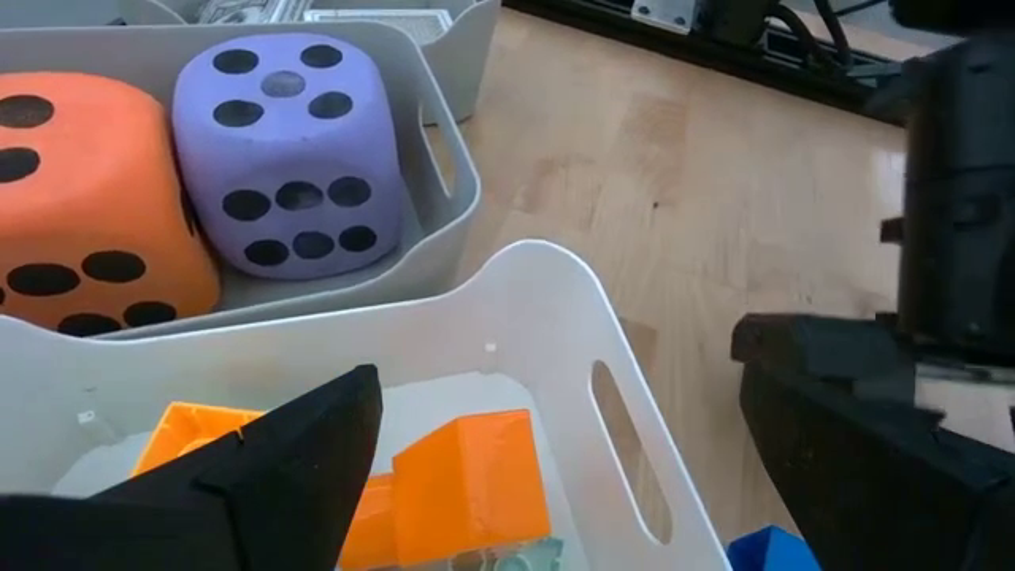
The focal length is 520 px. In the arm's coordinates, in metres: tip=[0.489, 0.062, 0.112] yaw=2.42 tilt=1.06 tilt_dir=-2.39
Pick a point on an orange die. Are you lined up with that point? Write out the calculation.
Orange die: pixel (80, 199)
Where the gripper would land if lowered straight down: (532, 440)
Gap right in the image ≈ -0.139 m
Gap up in the image ≈ 0.066 m
Image right, in the arm's axes = (cos(yaw), sin(yaw)) = (cos(2.42), sin(2.42)) = (-0.751, 0.661)
Image up, in the arm's axes = (-sin(yaw), cos(yaw)) = (-0.661, -0.751)
Move = gap right × image right + gap up × image up = -0.139 × (-0.751, 0.661) + 0.066 × (-0.661, -0.751) = (0.061, -0.141) m
New position = tip + move = (0.489, 0.062) + (0.061, -0.141) = (0.550, -0.079) m
Length of the move = √(0.061² + (-0.141)²) = 0.154 m
Lined up (within 0.02 m)? 0.154 ≥ 0.02, so no
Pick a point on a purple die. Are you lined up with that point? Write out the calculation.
Purple die: pixel (286, 151)
Where the gripper would land if lowered straight down: (532, 440)
Gap right in the image ≈ -0.088 m
Gap up in the image ≈ 0.102 m
Image right, in the arm's axes = (cos(yaw), sin(yaw)) = (cos(2.42), sin(2.42)) = (-0.751, 0.661)
Image up, in the arm's axes = (-sin(yaw), cos(yaw)) = (-0.661, -0.751)
Move = gap right × image right + gap up × image up = -0.088 × (-0.751, 0.661) + 0.102 × (-0.661, -0.751) = (-0.001, -0.135) m
New position = tip + move = (0.489, 0.062) + (-0.001, -0.135) = (0.488, -0.073) m
Length of the move = √((-0.001)² + (-0.135)²) = 0.135 m
Lined up (within 0.02 m)? 0.135 ≥ 0.02, so no
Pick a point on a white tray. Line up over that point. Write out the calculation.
White tray: pixel (635, 397)
Where the gripper would land if lowered straight down: (532, 440)
Gap right in the image ≈ 0.030 m
Gap up in the image ≈ 0.016 m
Image right, in the arm's axes = (cos(yaw), sin(yaw)) = (cos(2.42), sin(2.42)) = (-0.751, 0.661)
Image up, in the arm's axes = (-sin(yaw), cos(yaw)) = (-0.661, -0.751)
Move = gap right × image right + gap up × image up = 0.030 × (-0.751, 0.661) + 0.016 × (-0.661, -0.751) = (-0.033, 0.008) m
New position = tip + move = (0.489, 0.062) + (-0.033, 0.008) = (0.456, 0.070) m
Length of the move = √((-0.033)² + 0.008²) = 0.034 m
Already lined up (within 0.02 m)? 0.034 ≥ 0.02, so no
